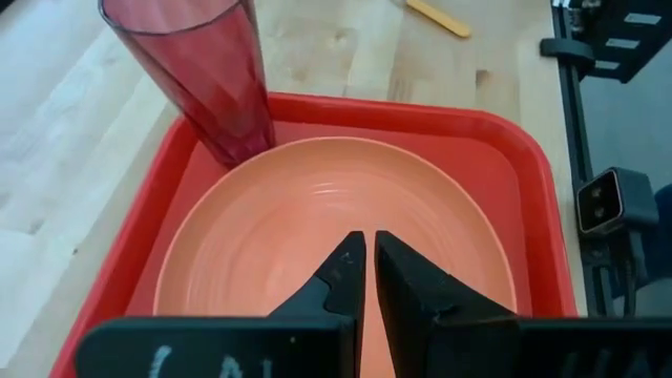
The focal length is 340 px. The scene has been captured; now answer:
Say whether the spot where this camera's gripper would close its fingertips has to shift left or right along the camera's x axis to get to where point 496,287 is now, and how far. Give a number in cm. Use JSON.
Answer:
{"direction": "right", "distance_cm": 10.0}

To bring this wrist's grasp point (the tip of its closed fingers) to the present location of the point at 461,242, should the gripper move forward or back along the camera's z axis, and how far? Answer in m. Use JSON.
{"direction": "forward", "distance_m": 0.156}

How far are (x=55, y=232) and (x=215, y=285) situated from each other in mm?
166

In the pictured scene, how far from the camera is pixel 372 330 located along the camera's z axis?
0.812 feet

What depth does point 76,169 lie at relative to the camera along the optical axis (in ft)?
1.103

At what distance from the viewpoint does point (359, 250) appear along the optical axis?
9.1 centimetres

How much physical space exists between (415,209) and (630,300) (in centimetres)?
16.4

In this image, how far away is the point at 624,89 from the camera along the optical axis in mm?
1347

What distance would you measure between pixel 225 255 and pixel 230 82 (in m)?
0.139

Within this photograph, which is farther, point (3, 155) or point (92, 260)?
point (3, 155)

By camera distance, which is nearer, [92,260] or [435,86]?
[92,260]

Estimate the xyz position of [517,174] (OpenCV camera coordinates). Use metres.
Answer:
(0.164, -0.016, 0.312)

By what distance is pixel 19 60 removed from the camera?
16.37 inches

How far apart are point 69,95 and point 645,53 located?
82.9cm

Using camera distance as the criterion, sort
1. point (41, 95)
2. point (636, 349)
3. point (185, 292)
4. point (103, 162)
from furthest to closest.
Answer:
point (41, 95)
point (103, 162)
point (185, 292)
point (636, 349)

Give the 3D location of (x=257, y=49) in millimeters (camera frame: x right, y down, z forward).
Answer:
(-56, -98, 234)

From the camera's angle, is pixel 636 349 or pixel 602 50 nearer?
pixel 636 349

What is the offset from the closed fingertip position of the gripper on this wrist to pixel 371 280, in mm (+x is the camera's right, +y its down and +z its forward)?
(15, 50, 155)

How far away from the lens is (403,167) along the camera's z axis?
0.299 m

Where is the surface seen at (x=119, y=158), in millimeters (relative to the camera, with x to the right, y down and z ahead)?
(-222, -35, 341)

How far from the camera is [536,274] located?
26.1 cm

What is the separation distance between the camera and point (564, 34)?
0.413 metres

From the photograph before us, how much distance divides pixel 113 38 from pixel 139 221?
287 mm

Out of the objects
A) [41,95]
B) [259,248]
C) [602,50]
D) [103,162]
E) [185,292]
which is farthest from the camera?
[602,50]

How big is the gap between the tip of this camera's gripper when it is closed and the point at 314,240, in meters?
0.179

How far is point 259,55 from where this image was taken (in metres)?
0.241

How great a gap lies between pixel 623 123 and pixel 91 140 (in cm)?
163.7
